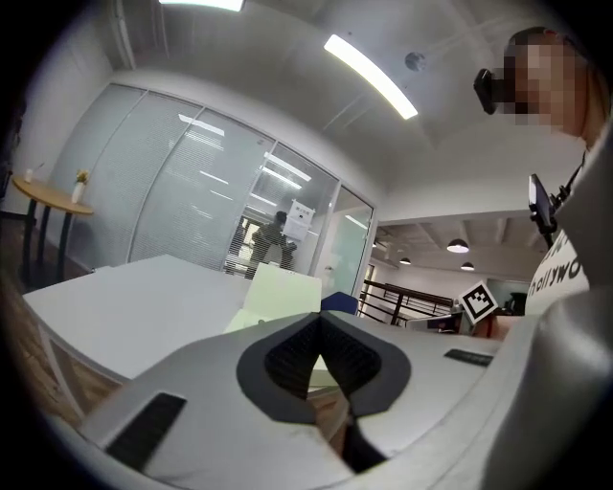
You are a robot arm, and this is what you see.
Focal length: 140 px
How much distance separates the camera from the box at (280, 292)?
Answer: 58.9 cm
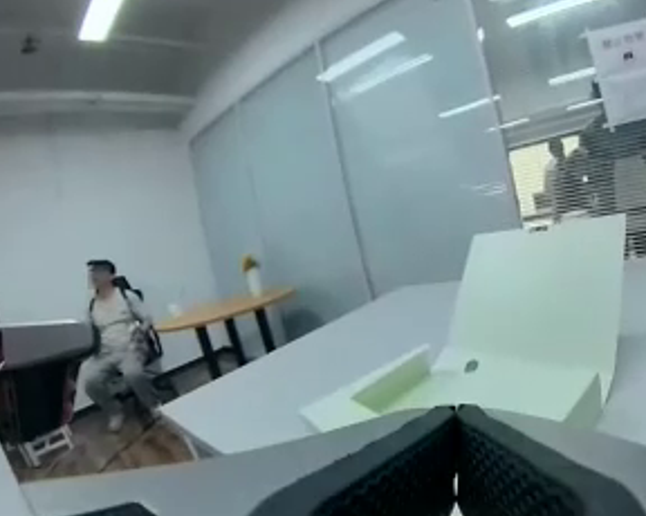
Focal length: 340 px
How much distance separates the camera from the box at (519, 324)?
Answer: 47.3 cm
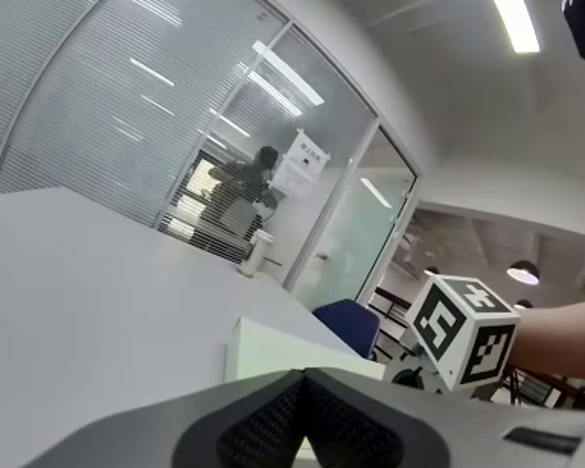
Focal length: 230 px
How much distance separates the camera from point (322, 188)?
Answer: 183.8 cm
